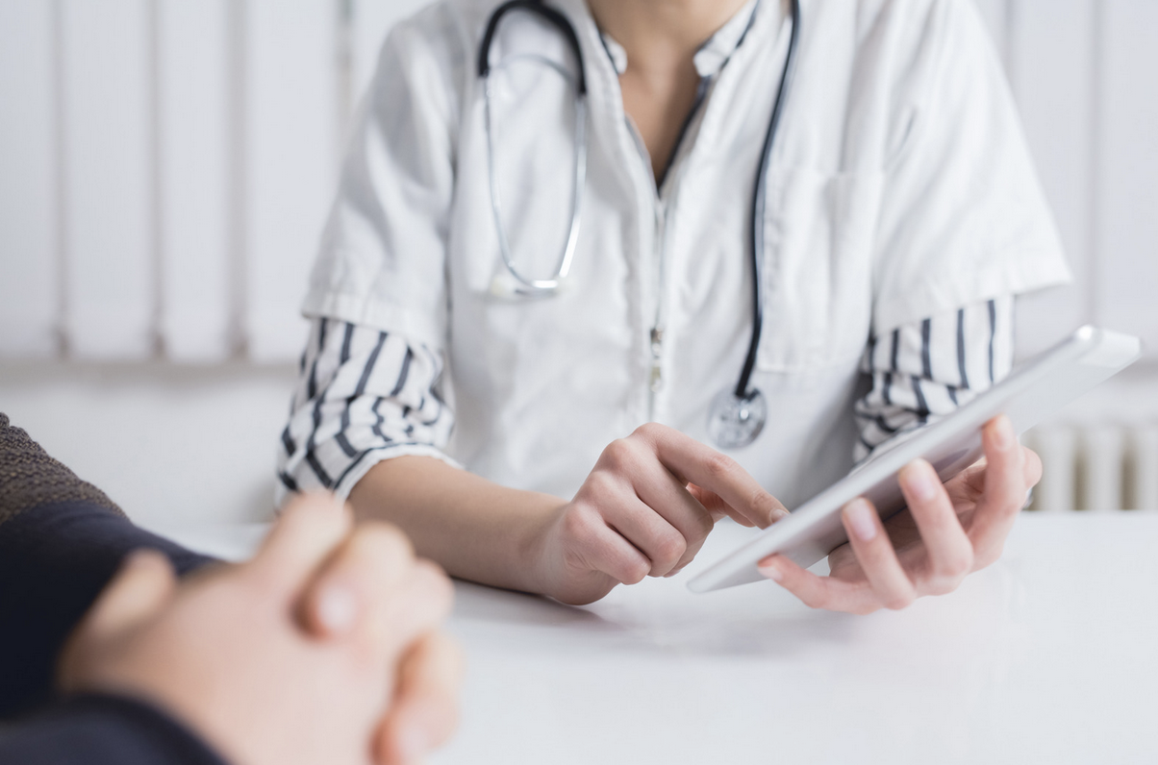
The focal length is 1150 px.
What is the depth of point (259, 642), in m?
0.353
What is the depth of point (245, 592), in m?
0.358
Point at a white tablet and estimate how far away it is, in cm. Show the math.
Pixel: (935, 448)
Endpoints: (692, 590), (1133, 337)
Apparent size = sqrt((1133 - 692)**2 + (590 - 337)**2) = 508 px
Physical size ~ 23.0 cm
Depth = focal length * physical size / apparent size = 1150 * 23.0 / 508 = 52.1 cm
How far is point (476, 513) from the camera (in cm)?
72.6
